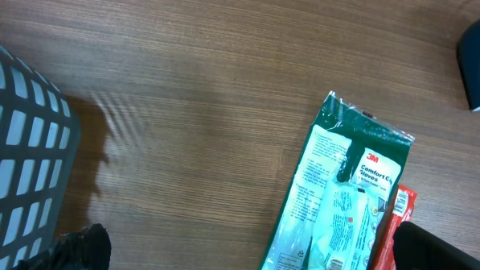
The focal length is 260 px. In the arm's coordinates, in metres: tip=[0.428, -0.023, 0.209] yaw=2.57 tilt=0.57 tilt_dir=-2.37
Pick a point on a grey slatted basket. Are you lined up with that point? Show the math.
Grey slatted basket: at (40, 124)
Spot straight below the gripper: (229, 192)
Gap right in the picture: about -0.155 m
Gap up in the picture: about 0.060 m
Picture right, in the arm's axes = (cos(yaw), sin(yaw)) = (cos(2.57), sin(2.57)) = (-0.841, 0.541)
Picture up, in the arm's axes = (-sin(yaw), cos(yaw)) = (-0.541, -0.841)
Move = gap right * picture right + gap up * picture up = -0.155 * (-0.841, 0.541) + 0.060 * (-0.541, -0.841) = (0.098, -0.134) m
New position = tip + move = (0.428, -0.023) + (0.098, -0.134) = (0.526, -0.157) m
Length of the move = sqrt(0.098^2 + (-0.134)^2) = 0.166 m
Lined up (within 0.02 m)? 0.166 >= 0.02, so no
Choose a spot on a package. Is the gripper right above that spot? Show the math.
Package: at (354, 145)
Spot straight below the gripper: (229, 192)
Gap right in the picture: about 0.153 m
Gap up in the picture: about 0.059 m
Picture right, in the arm's axes = (cos(yaw), sin(yaw)) = (cos(2.57), sin(2.57)) = (-0.841, 0.541)
Picture up, in the arm's axes = (-sin(yaw), cos(yaw)) = (-0.541, -0.841)
Move = gap right * picture right + gap up * picture up = 0.153 * (-0.841, 0.541) + 0.059 * (-0.541, -0.841) = (-0.161, 0.033) m
New position = tip + move = (0.428, -0.023) + (-0.161, 0.033) = (0.267, 0.010) m
Length of the move = sqrt((-0.161)^2 + 0.033^2) = 0.164 m
Lined up (within 0.02 m)? 0.164 >= 0.02, so no
